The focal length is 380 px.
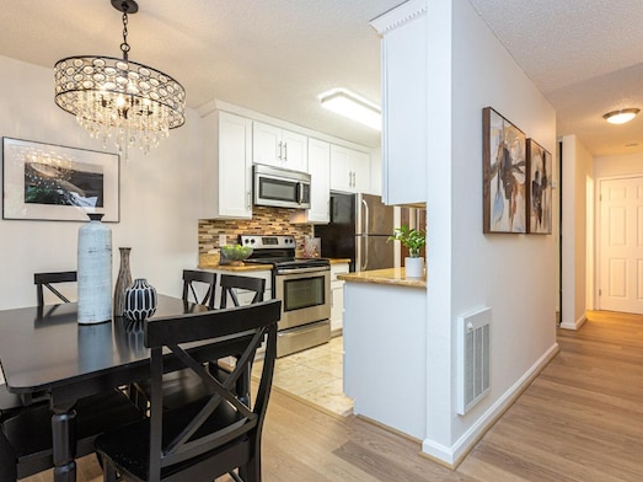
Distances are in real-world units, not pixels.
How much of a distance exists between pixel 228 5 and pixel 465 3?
1.28 m

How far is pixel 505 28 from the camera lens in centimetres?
226

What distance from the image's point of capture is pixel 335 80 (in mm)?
3017

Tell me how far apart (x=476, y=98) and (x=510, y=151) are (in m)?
0.56

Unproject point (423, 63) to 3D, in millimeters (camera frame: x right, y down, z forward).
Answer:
(551, -958, 2026)

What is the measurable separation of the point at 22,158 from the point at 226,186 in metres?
1.53

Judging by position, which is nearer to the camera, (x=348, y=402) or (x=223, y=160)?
(x=348, y=402)

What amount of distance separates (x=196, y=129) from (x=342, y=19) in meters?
2.09

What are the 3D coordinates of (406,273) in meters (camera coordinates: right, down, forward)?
(0.54, 0.21, 2.37)

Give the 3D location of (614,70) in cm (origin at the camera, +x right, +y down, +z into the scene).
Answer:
(221, -128, 281)

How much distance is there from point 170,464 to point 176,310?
40.7 inches

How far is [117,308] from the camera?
1.85m

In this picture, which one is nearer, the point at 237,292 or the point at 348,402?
the point at 348,402

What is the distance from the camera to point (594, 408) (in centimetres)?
247

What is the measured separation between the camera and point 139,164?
3348 millimetres

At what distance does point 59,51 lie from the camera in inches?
102

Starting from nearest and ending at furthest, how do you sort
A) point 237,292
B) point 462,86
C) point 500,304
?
point 462,86, point 500,304, point 237,292

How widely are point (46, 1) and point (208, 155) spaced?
176 centimetres

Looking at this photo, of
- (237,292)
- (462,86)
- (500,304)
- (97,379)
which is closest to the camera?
(97,379)

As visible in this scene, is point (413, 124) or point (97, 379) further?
point (413, 124)

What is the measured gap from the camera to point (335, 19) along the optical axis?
2.19 metres

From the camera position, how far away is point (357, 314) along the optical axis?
2386mm

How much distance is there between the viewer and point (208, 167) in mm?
3731
